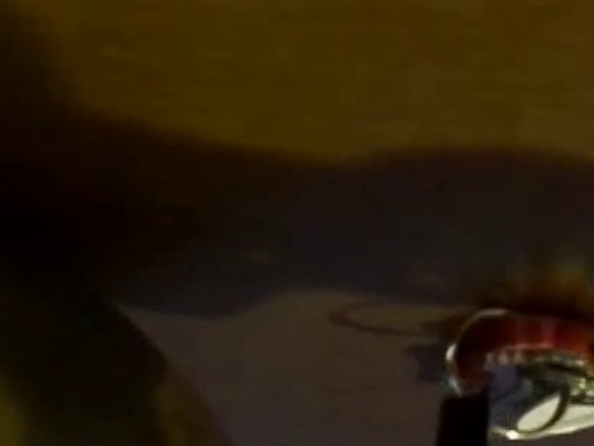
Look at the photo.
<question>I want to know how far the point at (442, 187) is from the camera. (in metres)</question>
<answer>0.147 m</answer>
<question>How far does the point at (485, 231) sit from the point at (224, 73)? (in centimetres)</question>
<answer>4.9 cm</answer>
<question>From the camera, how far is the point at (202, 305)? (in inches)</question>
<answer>7.9 in</answer>
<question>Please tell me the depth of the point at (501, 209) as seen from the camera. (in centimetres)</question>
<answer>15.1 cm</answer>
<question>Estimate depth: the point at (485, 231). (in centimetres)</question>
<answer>15.8 cm</answer>
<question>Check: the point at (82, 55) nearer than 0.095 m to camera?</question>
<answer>no</answer>
